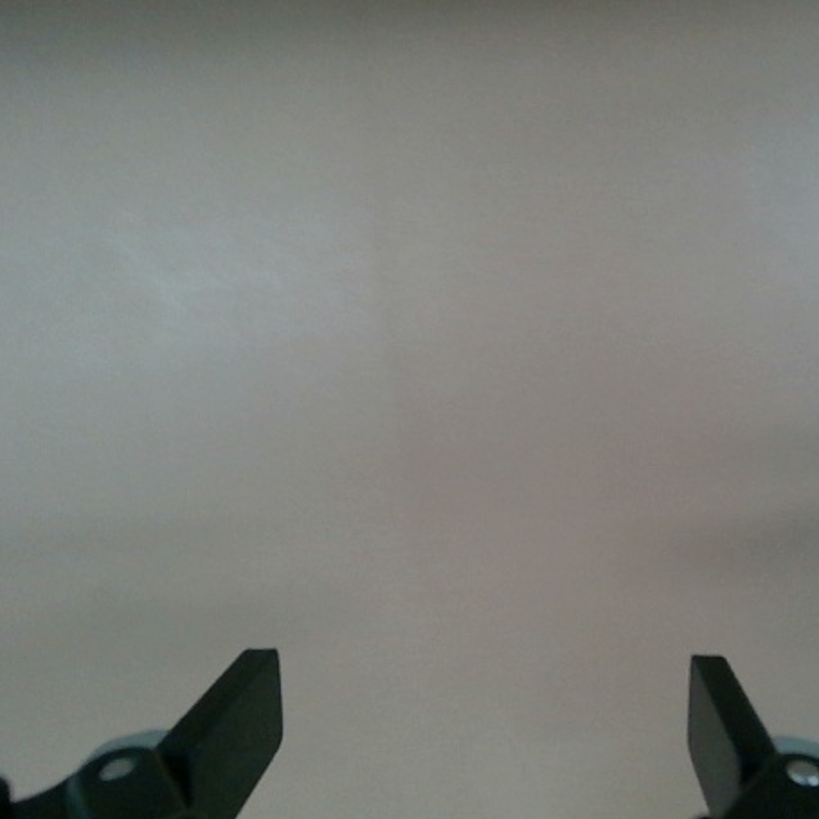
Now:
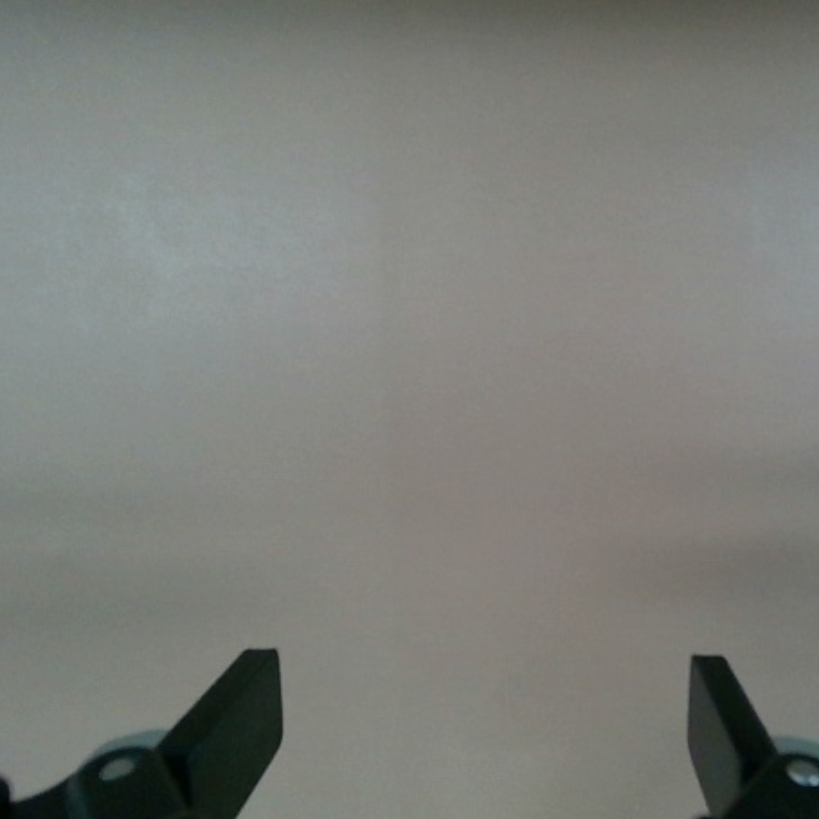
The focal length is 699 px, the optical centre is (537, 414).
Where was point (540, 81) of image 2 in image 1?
[517, 68]
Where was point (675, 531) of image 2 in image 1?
[700, 509]
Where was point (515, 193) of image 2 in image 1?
[503, 183]
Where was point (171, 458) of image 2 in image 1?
[193, 481]
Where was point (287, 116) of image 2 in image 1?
[270, 132]
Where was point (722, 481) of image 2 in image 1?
[743, 453]
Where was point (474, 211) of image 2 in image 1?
[464, 206]
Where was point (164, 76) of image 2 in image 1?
[148, 107]
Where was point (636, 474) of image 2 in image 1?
[654, 454]
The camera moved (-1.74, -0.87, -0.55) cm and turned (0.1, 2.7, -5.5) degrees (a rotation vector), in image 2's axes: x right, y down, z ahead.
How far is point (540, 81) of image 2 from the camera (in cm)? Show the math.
Same point in image 1: (517, 68)
Lens distortion: small
Without the rotation = (517, 68) rotated by (-0.1, -2.7, 5.5) degrees = (517, 67)
Shift in x = 517 − 540 = -23 px
Pixels from centre = 517 − 537 = -20 px
Depth = (focal length × move right − pixels from centre × move ahead) / shift = (699 × (-1.74) − (-20) × (-0.55)) / (-23) = (-1216.26 − 11) / (-23) = -1227.26 / (-23) = 53.4 cm
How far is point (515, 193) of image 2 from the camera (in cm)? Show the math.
Same point in image 1: (503, 183)
Lens distortion: small
Without the rotation = (503, 183) rotated by (-0.1, -2.7, 5.5) degrees = (492, 180)
Shift in x = 492 − 515 = -23 px
Pixels from centre = 492 − 537 = -45 px
Depth = (focal length × move right − pixels from centre × move ahead) / shift = (699 × (-1.74) − (-45) × (-0.55)) / (-23) = (-1216.26 − 24.75) / (-23) = -1241.01 / (-23) = 54.0 cm
